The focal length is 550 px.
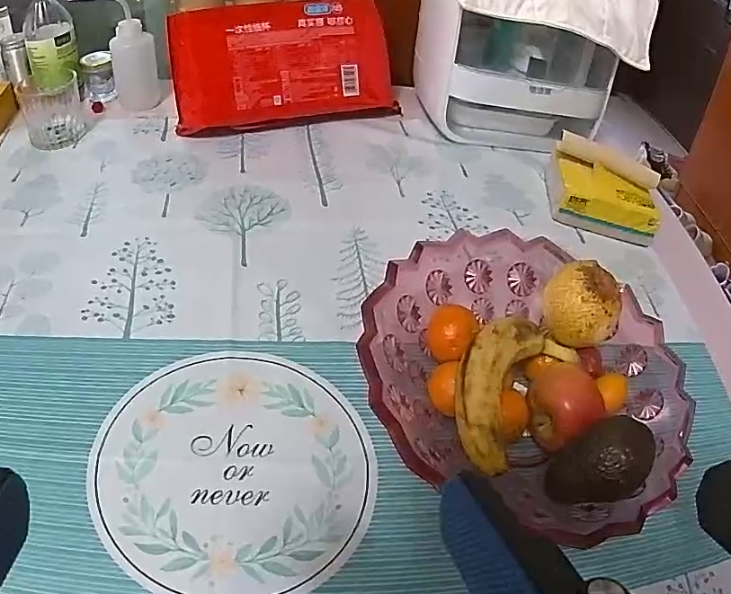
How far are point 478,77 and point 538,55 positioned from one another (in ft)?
0.308

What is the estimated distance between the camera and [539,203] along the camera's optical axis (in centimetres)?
65.1

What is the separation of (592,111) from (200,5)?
523mm

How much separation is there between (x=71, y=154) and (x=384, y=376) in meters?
0.495

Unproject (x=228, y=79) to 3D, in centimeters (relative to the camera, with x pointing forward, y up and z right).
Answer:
(61.0, 26.2, -15.2)

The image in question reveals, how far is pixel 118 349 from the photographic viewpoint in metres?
0.415

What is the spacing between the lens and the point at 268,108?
0.645m

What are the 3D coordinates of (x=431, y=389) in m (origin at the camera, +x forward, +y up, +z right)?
(0.402, -0.067, 0.050)

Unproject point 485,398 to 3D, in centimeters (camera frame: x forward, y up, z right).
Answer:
(35.8, -6.5, 8.2)

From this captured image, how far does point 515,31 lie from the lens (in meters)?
0.614

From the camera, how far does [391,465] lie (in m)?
0.388

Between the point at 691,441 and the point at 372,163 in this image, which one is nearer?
the point at 691,441

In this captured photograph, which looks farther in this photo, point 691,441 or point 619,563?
point 691,441

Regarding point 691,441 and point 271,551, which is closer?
point 271,551

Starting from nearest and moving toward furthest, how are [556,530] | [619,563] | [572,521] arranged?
[556,530] → [572,521] → [619,563]

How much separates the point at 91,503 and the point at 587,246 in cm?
56.4

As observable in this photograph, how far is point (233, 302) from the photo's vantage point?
470mm

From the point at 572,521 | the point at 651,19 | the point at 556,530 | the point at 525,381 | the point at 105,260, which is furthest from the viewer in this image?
the point at 651,19

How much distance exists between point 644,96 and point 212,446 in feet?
11.487

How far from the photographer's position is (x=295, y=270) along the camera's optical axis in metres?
0.508

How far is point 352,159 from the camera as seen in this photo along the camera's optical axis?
651 mm

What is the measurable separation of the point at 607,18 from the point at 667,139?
2645mm

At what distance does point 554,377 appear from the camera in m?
0.395
